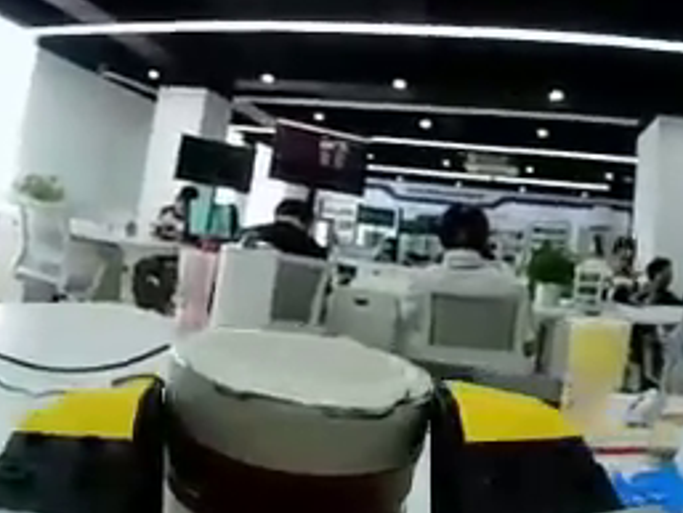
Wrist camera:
Which is closer to the camera if you compare the spot at 9,277 and the spot at 373,291?
[1] the spot at 9,277 [2] the spot at 373,291
2
Need depth of the spot at 213,120 from the camera.
[1] 6.01m [2] 3.90m [3] 2.53m [4] 1.65m
1
How far away does the spot at 397,205 sit from the point where this was shot?
[1] 2.66m [2] 5.75m
2
delta depth the spot at 636,120 vs the spot at 423,309?
[1] 5.00m [2] 7.49m [3] 3.34m [4] 2.23m
3
distance from camera to the spot at 115,115?
[1] 2.17m [2] 5.89m [3] 3.58m
2
